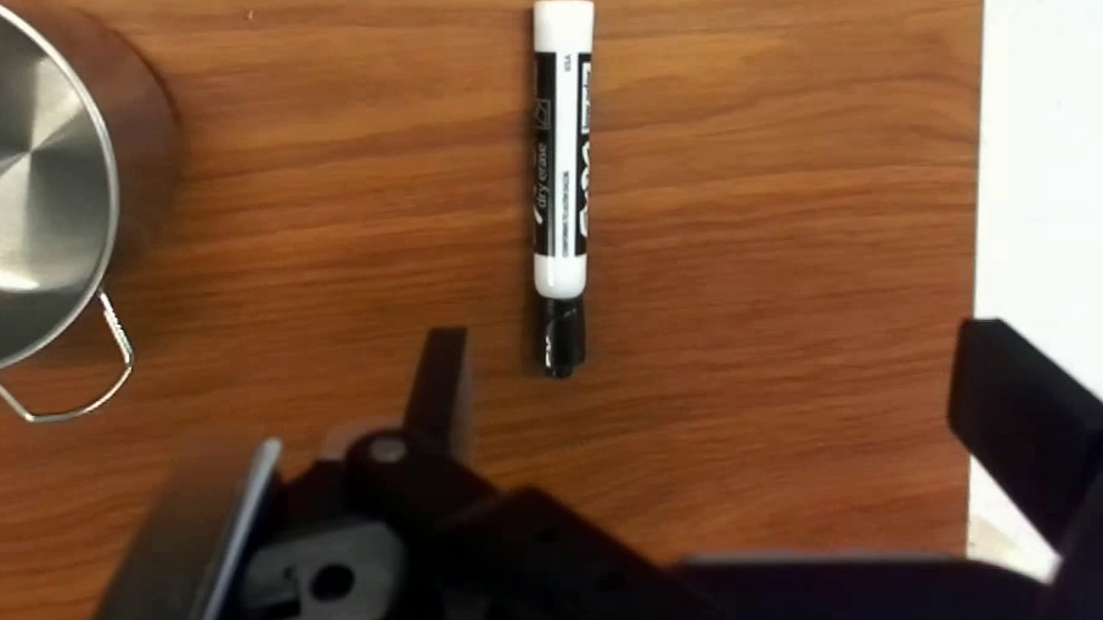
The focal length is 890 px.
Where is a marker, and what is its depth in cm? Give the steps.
Pixel: (563, 17)
Endpoints: (560, 377), (564, 0)
Apparent size = √((564 − 560)² + (377 − 0)²) = 377 px
Real size ≈ 12.2 cm
Distance = focal length × real size ÷ apparent size = 890 × 12.2 ÷ 377 = 28.8 cm
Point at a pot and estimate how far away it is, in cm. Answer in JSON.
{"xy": [11, 193], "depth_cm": 27.4}
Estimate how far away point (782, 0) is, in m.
0.29
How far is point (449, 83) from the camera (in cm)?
28.5
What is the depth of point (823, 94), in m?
0.30
